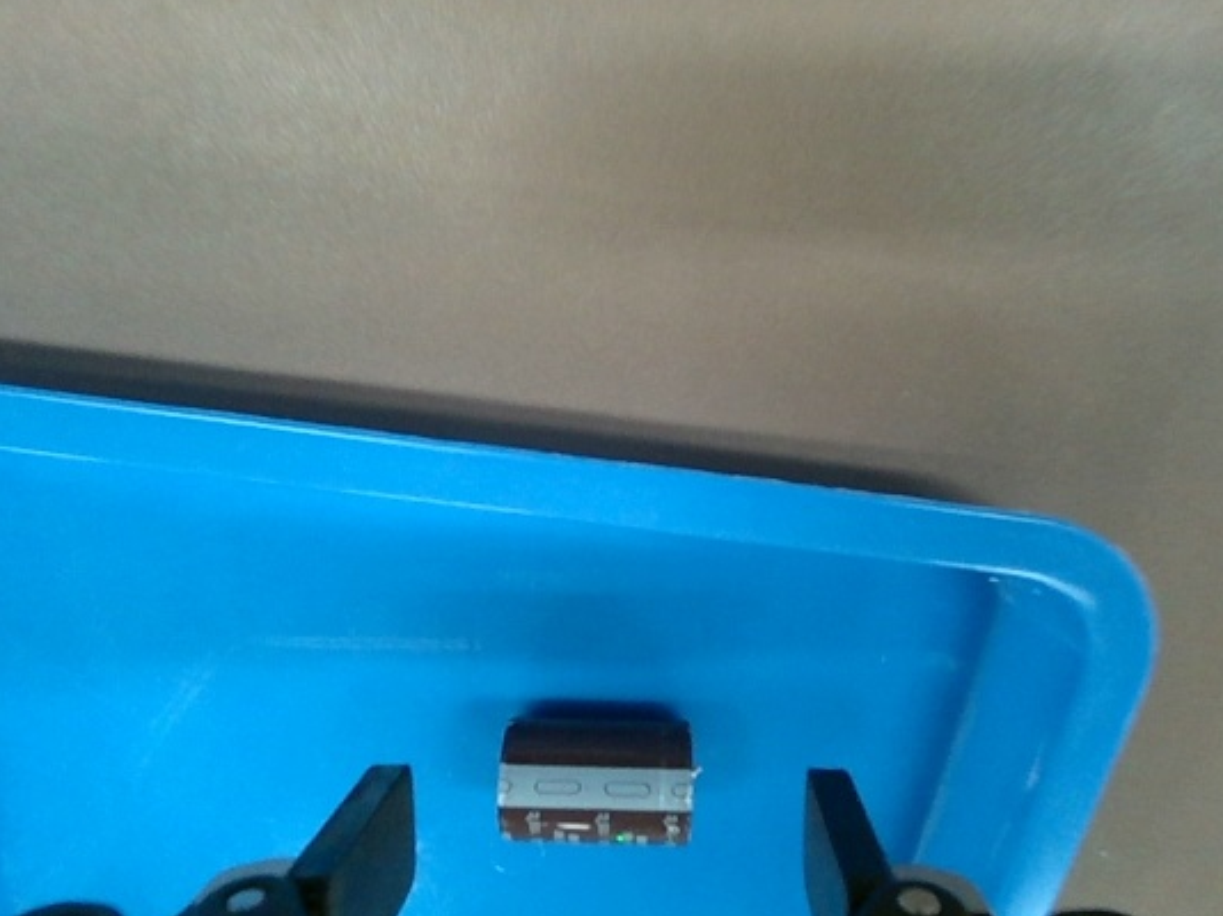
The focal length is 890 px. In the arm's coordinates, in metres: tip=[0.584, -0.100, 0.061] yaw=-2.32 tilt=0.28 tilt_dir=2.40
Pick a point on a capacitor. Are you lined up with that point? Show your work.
Capacitor: at (596, 779)
Where the gripper would land: (619, 652)
Error right in the picture ≈ -0.005 m
Error up in the picture ≈ -0.015 m
Picture right, in the arm's axes = (cos(yaw), sin(yaw)) = (cos(-2.32), sin(-2.32)) = (-0.681, -0.732)
Picture up, in the arm's axes = (-sin(yaw), cos(yaw)) = (0.732, -0.681)
Move = error right × picture right + error up × picture up = -0.005 × (-0.681, -0.732) + (-0.015) × (0.732, -0.681) = (-0.008, 0.014) m
Goal = tip + move = (0.584, -0.100) + (-0.008, 0.014) = (0.576, -0.086) m
Distance to move = √((-0.008)² + 0.014²) = 0.016 m
Lined up (within 0.02 m)? 0.016 < 0.02, so yes
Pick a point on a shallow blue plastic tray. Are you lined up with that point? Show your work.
Shallow blue plastic tray: at (198, 605)
Where the gripper would land: (619, 652)
Error right in the picture ≈ -0.105 m
Error up in the picture ≈ 0.016 m
Picture right, in the arm's axes = (cos(yaw), sin(yaw)) = (cos(-2.32), sin(-2.32)) = (-0.681, -0.732)
Picture up, in the arm's axes = (-sin(yaw), cos(yaw)) = (0.732, -0.681)
Move = error right × picture right + error up × picture up = -0.105 × (-0.681, -0.732) + 0.016 × (0.732, -0.681) = (0.083, 0.066) m
Goal = tip + move = (0.584, -0.100) + (0.083, 0.066) = (0.667, -0.034) m
Distance to move = √(0.083² + 0.066²) = 0.106 m
Lined up (within 0.02 m)? 0.106 ≥ 0.02, so no
